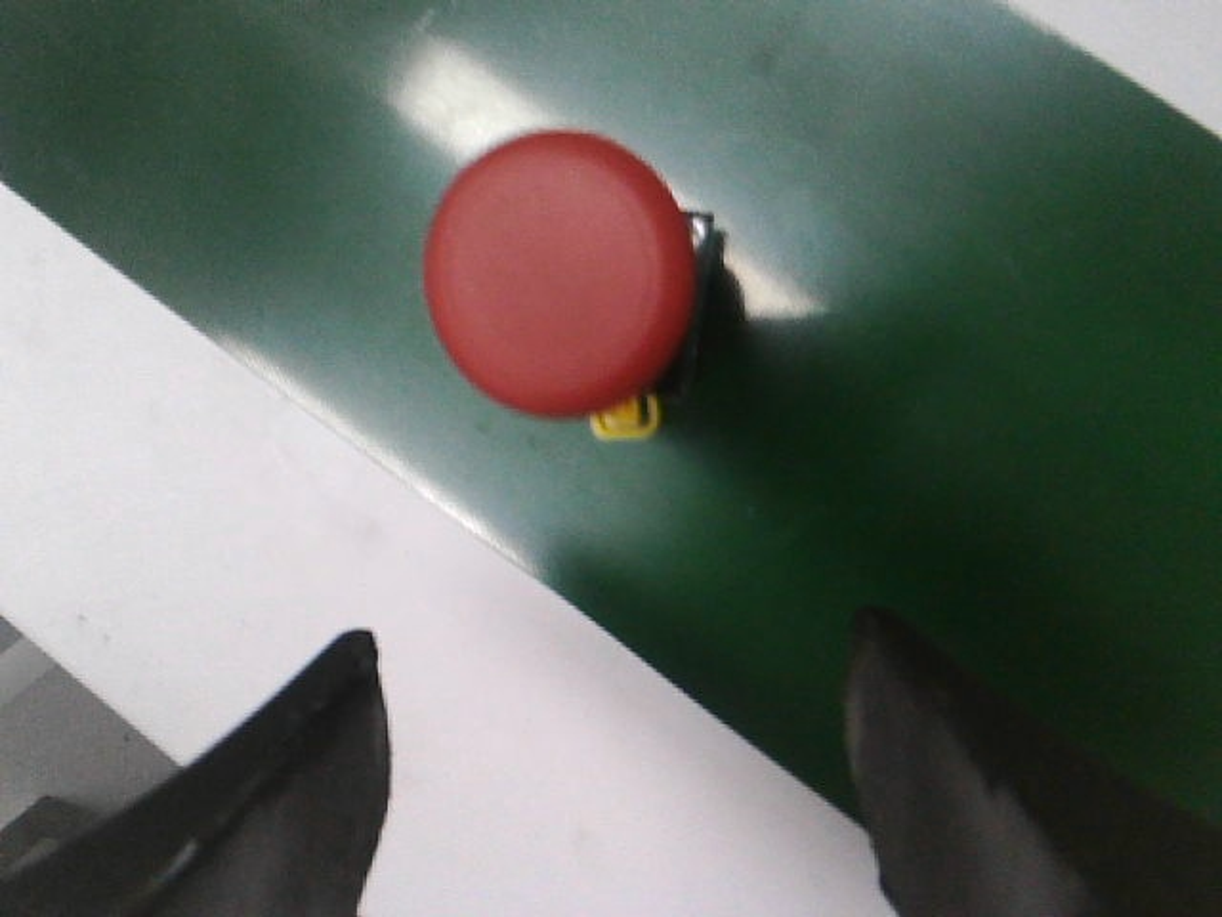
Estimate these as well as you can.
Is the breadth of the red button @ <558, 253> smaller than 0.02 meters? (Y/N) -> N
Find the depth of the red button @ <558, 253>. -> 0.111 meters, roughly.
